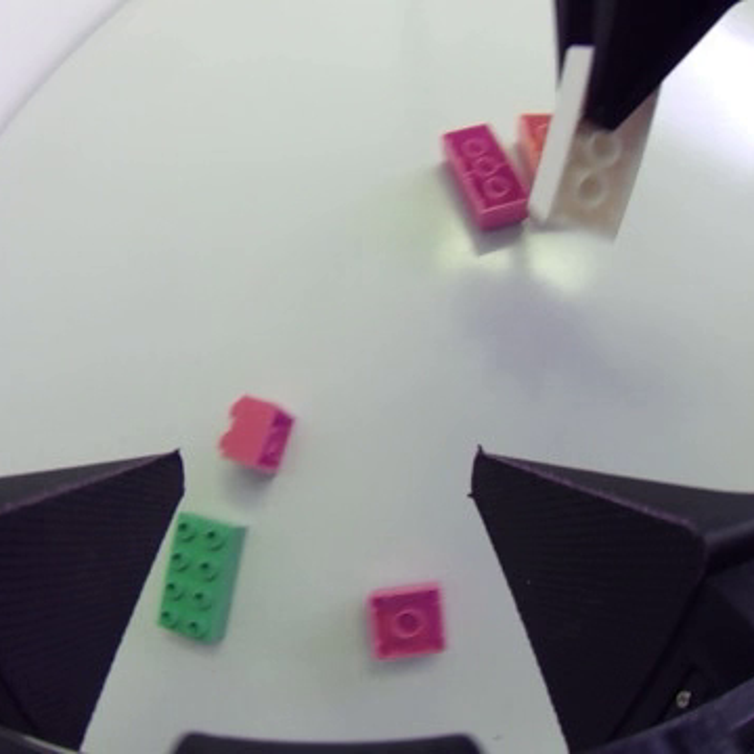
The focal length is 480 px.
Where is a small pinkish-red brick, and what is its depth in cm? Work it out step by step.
Position in the image: (258, 436)
Edge pixels: (244, 466), (269, 400)
Span in pixels = sqrt((269 - 244)^2 + (466 - 400)^2) = 71 px
Physical span: about 3.3 cm
Distance from the camera = focal length * physical span / span in pixels = 480 * 3.3 / 71 = 22.3 cm
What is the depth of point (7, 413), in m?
0.290
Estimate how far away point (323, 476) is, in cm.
22.9
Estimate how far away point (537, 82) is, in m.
0.287
